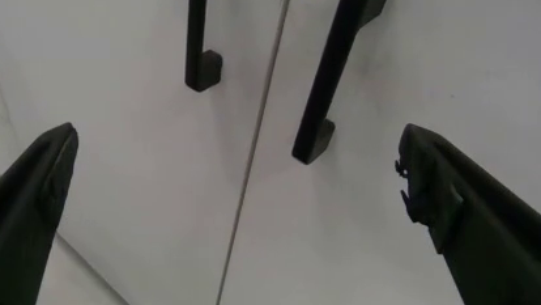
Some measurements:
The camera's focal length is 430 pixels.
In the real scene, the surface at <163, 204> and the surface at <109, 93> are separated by 11.8 centimetres, point to point.
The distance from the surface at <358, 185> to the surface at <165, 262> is 30.9 centimetres.
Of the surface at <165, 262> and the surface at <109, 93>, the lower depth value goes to the surface at <109, 93>.
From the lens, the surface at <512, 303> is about 8.2 centimetres away.
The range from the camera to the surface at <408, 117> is 19.8 centimetres.
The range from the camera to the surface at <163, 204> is 40.3 centimetres.
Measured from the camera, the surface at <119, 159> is 41.3 centimetres away.
